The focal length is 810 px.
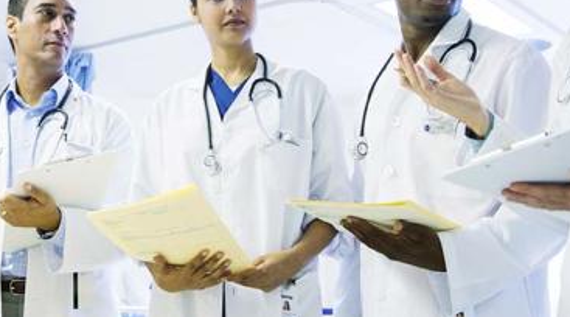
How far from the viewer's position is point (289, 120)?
2045 millimetres

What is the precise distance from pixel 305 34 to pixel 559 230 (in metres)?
4.45

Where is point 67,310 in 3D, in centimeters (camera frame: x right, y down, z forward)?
(-58, 41, 212)

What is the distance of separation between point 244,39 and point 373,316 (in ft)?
2.63

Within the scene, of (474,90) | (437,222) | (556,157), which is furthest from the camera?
(474,90)

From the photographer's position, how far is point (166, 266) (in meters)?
1.83

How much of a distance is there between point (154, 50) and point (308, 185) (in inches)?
173

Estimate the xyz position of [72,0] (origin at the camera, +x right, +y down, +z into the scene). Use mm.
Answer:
(-664, -492, 2470)

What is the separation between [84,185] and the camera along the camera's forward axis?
196 centimetres

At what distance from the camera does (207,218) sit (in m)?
1.63

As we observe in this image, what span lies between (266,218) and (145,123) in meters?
0.46

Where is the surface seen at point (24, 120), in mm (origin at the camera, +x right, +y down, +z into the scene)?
(-783, -114, 2362)

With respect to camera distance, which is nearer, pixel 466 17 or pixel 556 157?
pixel 556 157

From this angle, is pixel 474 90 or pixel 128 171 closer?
pixel 474 90

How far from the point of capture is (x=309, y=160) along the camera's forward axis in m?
2.04

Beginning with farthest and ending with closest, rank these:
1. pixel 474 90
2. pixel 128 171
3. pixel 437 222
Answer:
pixel 128 171 > pixel 474 90 > pixel 437 222

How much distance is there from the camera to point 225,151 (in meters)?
2.03

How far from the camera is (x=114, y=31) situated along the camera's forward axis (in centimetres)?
578

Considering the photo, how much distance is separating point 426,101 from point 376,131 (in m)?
0.23

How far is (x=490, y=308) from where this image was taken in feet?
5.58

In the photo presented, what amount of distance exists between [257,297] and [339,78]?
5.41m

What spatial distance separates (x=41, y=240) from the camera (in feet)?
6.82

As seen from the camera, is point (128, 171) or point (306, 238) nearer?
point (306, 238)
